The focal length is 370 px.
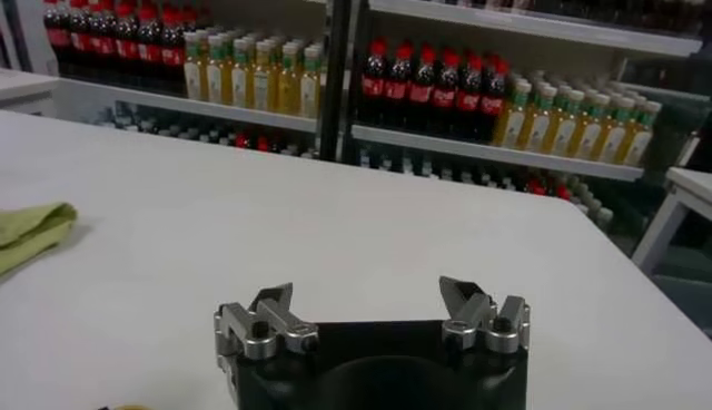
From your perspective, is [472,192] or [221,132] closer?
[472,192]

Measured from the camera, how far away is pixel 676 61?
1055mm

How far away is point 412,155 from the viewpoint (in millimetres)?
1346

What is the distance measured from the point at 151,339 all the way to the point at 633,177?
128.7 cm

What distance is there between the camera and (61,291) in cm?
32.4

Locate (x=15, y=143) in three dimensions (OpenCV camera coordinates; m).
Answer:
(-0.531, -0.102, 0.564)

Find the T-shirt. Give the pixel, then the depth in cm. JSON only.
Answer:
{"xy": [31, 232], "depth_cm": 36.9}

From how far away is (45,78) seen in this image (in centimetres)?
91.6

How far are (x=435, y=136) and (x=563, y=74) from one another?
0.604 m

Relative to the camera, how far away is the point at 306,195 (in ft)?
1.773

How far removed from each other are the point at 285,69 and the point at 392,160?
0.479m

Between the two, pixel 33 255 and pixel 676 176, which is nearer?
pixel 33 255

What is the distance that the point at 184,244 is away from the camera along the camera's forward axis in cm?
40.4

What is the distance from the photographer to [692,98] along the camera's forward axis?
3.184ft

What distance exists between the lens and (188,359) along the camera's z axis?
11.12 inches

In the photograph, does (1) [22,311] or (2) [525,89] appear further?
(2) [525,89]

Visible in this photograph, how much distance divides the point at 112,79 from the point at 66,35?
0.168 m

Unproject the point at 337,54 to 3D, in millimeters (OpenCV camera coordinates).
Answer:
(-59, -404, 958)
